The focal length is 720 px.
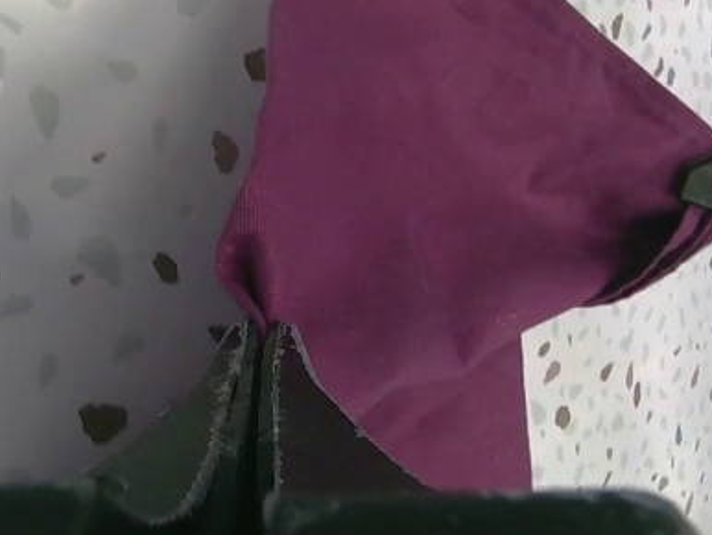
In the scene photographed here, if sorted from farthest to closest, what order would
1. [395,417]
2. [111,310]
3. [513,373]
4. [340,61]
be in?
[513,373] > [395,417] > [111,310] > [340,61]

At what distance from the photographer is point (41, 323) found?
0.759 ft

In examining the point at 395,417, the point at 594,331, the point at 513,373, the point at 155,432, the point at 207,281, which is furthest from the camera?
the point at 594,331

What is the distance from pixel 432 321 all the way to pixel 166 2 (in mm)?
151

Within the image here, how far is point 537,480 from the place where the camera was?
18.88 inches

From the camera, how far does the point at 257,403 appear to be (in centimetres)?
10.1

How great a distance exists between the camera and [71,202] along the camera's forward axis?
0.762 feet

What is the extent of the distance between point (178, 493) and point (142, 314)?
0.199 m

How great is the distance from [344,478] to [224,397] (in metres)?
0.031

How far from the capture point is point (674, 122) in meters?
0.281

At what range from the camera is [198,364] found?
0.278 m

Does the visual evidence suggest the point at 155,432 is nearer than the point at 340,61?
Yes

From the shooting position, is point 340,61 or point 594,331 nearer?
point 340,61

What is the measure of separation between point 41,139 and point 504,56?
0.539 ft

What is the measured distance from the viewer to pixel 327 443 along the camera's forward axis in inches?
3.39

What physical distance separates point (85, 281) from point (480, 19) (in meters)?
0.167

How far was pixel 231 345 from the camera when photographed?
12.7cm

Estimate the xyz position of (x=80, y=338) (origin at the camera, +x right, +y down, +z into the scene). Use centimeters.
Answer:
(-9.4, 2.4, 24.2)

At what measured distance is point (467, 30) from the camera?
0.836ft

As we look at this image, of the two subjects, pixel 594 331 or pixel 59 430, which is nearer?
pixel 59 430

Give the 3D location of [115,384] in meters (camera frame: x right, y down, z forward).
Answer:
(-0.086, 0.042, 0.254)

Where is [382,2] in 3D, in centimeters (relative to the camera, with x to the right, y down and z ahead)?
(0.9, -8.9, 23.6)

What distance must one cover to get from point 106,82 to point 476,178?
0.136 meters
